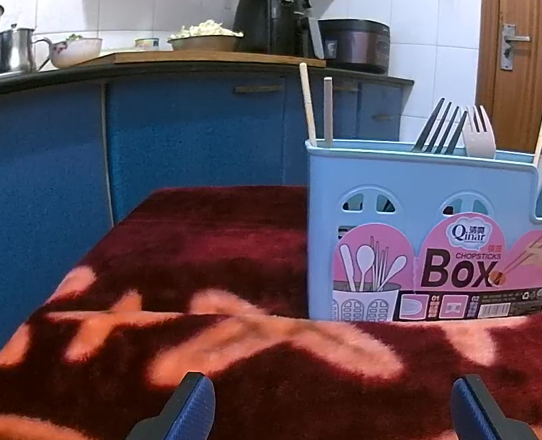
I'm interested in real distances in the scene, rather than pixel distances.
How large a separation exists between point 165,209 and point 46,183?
22.7cm

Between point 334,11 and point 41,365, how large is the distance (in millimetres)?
1764

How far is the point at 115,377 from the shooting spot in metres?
0.205

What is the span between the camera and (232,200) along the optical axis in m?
0.518

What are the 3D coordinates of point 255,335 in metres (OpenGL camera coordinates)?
(-0.010, -0.068, -0.242)

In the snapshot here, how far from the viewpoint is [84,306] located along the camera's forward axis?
0.961ft

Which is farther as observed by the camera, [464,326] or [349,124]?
[349,124]

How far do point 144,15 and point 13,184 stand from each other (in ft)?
2.779

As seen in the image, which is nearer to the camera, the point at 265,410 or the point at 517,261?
the point at 265,410

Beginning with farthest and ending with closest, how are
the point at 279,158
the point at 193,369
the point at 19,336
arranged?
1. the point at 279,158
2. the point at 19,336
3. the point at 193,369

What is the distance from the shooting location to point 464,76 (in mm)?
1373

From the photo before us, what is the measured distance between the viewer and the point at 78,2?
956 mm

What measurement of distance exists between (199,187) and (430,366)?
0.442 m

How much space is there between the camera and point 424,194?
23.4cm

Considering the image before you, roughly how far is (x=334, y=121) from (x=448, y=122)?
0.970 meters

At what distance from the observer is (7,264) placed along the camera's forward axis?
52.0cm

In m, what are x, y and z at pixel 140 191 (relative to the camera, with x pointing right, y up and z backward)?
(-0.229, 0.054, -0.705)

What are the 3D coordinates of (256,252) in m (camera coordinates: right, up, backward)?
(-0.012, -0.028, -0.359)

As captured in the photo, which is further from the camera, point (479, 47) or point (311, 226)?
point (479, 47)

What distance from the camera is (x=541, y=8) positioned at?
1115 millimetres

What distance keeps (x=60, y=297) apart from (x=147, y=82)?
47.1cm

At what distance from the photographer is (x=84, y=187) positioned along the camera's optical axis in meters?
0.612

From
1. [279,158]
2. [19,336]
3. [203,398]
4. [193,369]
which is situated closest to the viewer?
[203,398]
